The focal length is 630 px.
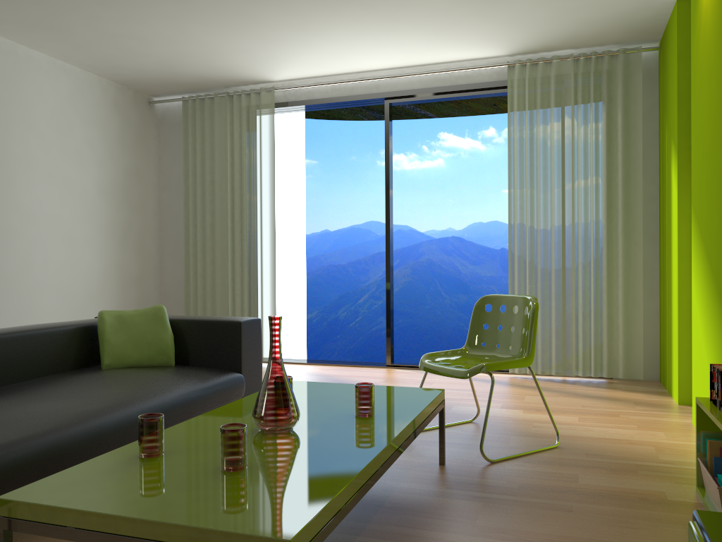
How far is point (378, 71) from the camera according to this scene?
5522mm

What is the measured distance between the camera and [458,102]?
11586mm

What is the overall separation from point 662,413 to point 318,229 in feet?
27.8

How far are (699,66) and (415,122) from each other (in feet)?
28.2

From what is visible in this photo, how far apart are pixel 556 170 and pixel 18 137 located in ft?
13.8

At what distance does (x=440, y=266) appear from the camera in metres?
11.7

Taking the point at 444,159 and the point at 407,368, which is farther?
the point at 444,159

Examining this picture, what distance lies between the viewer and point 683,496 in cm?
247

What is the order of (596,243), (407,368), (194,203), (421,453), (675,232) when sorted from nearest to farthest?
(421,453) → (675,232) → (596,243) → (407,368) → (194,203)

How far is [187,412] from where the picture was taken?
2.91m

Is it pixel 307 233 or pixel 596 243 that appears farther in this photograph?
pixel 307 233

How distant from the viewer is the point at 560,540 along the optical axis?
208 centimetres

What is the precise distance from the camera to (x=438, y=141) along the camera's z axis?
11.7 meters

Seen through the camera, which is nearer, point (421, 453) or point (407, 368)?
point (421, 453)

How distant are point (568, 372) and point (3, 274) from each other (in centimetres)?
441

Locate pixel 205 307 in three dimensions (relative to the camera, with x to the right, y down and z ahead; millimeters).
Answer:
(-1522, 355, 6120)

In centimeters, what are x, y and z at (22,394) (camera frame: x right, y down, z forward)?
(-147, 53, 272)

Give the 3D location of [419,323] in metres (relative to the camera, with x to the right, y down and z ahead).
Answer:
(1.10, 0.99, 11.77)

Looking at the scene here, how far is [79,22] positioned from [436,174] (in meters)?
8.06

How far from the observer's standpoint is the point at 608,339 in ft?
16.1

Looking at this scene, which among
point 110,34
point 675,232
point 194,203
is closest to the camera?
point 675,232

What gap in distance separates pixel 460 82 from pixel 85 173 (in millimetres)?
3346

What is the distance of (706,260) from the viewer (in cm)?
320
